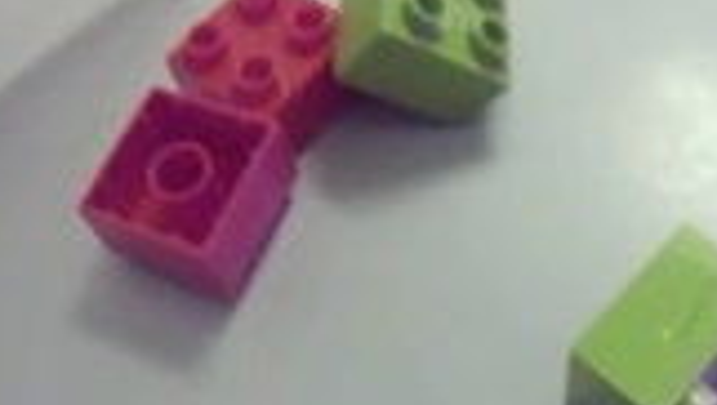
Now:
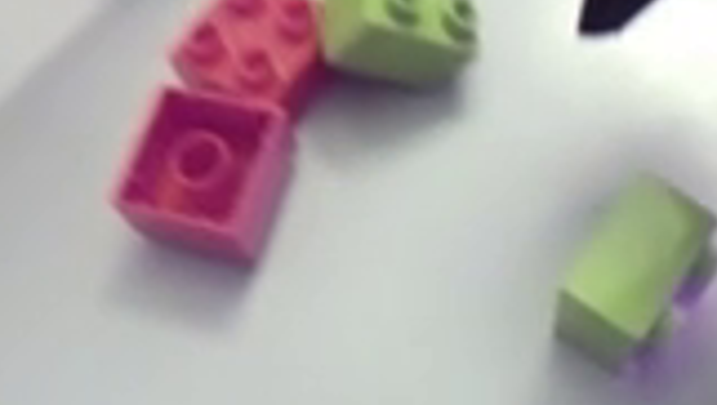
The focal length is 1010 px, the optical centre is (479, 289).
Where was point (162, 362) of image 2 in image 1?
[118, 396]
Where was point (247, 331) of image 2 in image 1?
[216, 370]
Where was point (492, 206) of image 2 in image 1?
[508, 261]
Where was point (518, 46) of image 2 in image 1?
[558, 89]
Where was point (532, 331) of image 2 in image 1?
out of view
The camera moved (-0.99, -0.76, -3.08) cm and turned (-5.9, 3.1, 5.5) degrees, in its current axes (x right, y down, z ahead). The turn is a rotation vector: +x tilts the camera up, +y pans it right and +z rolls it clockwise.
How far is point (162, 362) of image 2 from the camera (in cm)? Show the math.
Same point in image 1: (118, 396)
Lens distortion: too large to triangulate
Depth ≈ 22.5 cm
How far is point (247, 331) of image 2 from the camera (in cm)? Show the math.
Same point in image 1: (216, 370)
Lens distortion: small
Corrected for the turn = (216, 370) rotated by (5.9, -3.1, -5.5) degrees = (162, 294)
Parallax in x = 162 - 247 = -85 px
Pixels from centre = 162 - 479 = -317 px
Depth = (focal length * move right - pixels from centre * move ahead) / parallax = (1010 * (-0.99) - (-317) * (-3.08)) / (-85) = (-999.9 - 976.36) / (-85) = -1976.26 / (-85) = 23.3 cm
